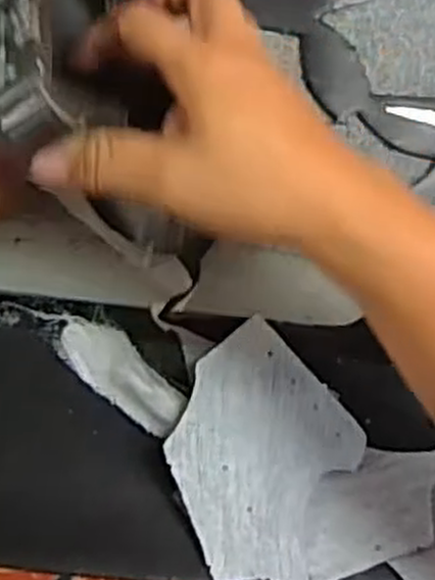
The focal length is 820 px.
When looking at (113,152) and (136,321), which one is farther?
(136,321)

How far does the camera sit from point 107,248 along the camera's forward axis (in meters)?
0.420

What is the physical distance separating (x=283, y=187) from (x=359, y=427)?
17.9 cm

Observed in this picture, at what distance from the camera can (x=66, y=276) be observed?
0.416 m

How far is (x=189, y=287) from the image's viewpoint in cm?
41.5

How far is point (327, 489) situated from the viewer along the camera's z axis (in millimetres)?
437

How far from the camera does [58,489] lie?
0.445 metres

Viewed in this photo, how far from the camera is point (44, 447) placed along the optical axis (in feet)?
1.463

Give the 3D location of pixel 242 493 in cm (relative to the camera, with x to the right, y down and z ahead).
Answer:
(1.3, 10.6, 42.9)

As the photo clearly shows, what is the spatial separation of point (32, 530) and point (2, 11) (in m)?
0.262

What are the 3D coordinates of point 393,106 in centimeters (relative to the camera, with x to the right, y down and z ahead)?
(9.4, -9.8, 42.9)

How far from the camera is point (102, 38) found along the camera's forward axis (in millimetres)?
350

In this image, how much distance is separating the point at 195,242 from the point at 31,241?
8.3 cm

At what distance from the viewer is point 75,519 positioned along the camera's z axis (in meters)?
0.446

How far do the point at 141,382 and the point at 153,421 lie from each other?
0.022m

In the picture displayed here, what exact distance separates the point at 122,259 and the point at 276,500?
0.150m

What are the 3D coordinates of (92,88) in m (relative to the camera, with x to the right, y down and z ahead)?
(-0.056, -0.090, 0.365)

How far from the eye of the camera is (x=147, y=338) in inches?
17.61

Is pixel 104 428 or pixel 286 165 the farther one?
pixel 104 428

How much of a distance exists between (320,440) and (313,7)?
0.758 feet
